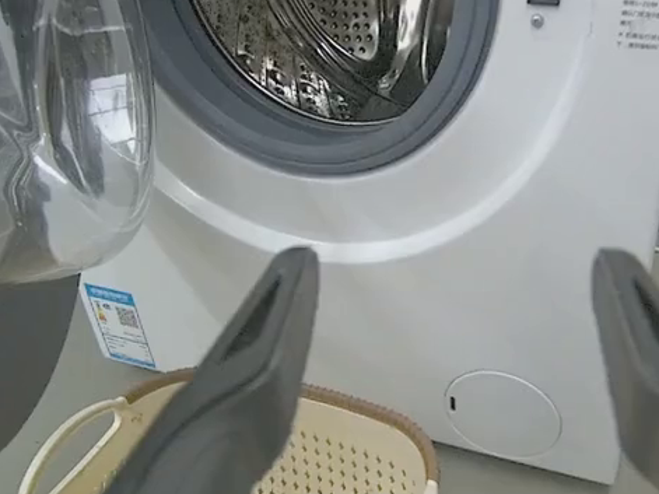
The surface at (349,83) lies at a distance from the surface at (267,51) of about 0.157 m.
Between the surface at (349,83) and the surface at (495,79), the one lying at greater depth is the surface at (349,83).
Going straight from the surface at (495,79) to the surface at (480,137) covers 0.049 m.
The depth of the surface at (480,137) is 0.518 m.
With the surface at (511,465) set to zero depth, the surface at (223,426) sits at -0.613 m.
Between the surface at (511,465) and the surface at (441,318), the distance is 0.208 m.
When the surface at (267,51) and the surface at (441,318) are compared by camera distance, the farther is the surface at (267,51).
